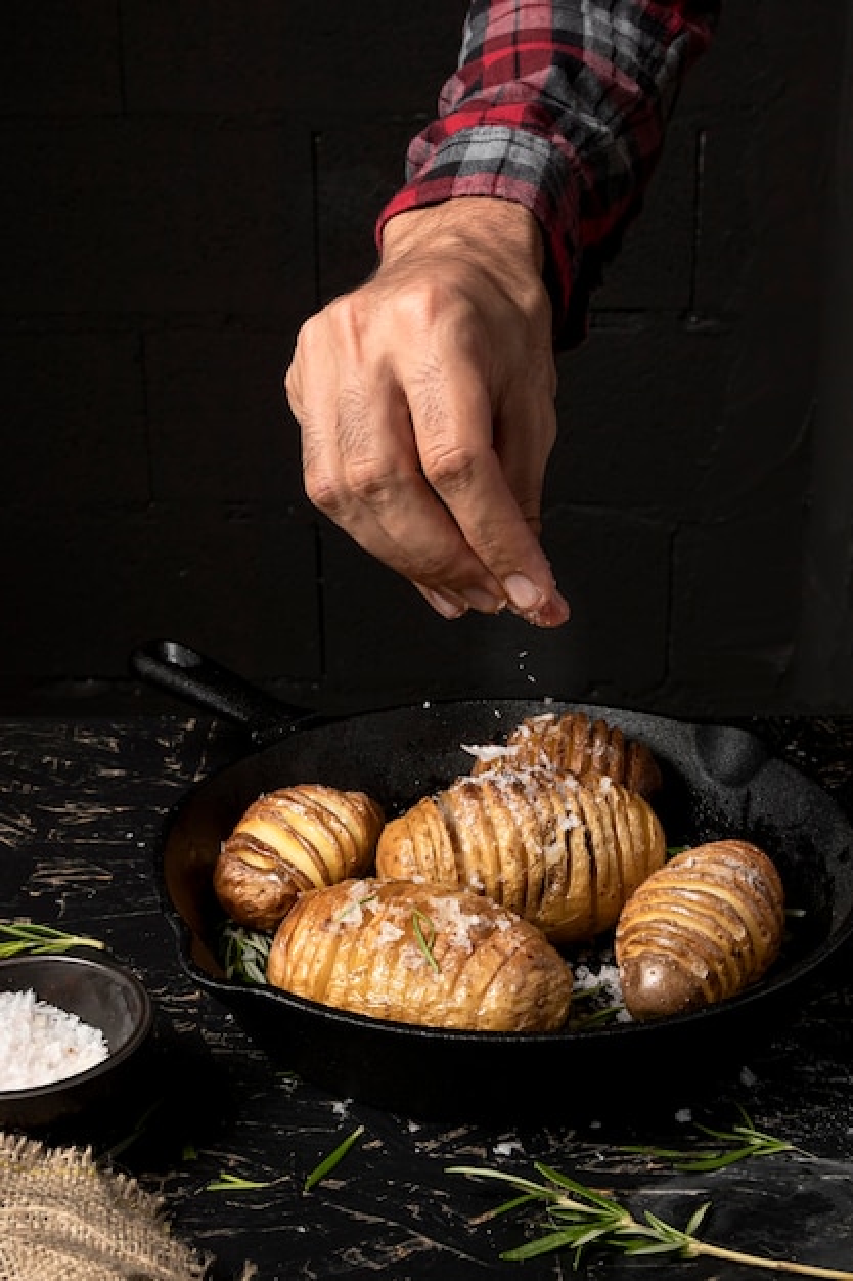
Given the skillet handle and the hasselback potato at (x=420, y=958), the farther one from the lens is the skillet handle.
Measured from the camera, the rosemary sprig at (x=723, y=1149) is 80.7cm away.
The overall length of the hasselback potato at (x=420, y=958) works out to 9.8cm.
